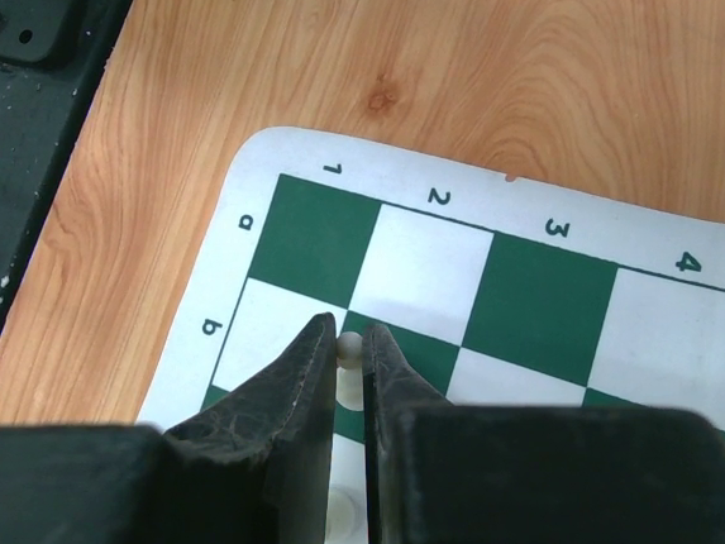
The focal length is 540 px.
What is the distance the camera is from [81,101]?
21.7cm

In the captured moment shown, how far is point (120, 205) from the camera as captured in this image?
0.20m

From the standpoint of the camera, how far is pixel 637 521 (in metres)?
0.03

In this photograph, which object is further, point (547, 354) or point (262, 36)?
point (262, 36)

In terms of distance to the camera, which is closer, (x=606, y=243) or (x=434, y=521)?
(x=434, y=521)

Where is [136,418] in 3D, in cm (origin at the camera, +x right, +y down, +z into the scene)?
(-7.7, 5.0, 18.5)

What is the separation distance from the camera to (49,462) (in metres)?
0.03

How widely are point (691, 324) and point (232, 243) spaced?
14.4 centimetres

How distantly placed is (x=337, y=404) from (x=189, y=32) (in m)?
0.15

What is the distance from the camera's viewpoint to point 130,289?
195mm

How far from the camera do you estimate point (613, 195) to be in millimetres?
161

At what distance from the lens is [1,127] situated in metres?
0.22

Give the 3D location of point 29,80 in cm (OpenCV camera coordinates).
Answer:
(-13.7, -7.9, 22.3)

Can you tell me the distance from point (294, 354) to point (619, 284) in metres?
0.10

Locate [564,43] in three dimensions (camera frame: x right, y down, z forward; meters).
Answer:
(0.066, -0.074, 0.173)

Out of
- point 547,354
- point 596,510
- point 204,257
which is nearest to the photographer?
point 596,510

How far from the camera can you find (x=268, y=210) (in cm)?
18.6

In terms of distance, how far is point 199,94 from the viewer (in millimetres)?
203

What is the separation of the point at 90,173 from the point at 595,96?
7.19 inches

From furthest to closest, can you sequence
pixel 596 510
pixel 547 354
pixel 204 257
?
pixel 204 257
pixel 547 354
pixel 596 510

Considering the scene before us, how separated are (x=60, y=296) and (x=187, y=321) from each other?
55 mm

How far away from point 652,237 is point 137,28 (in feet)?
0.67

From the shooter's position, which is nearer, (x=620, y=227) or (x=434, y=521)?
(x=434, y=521)
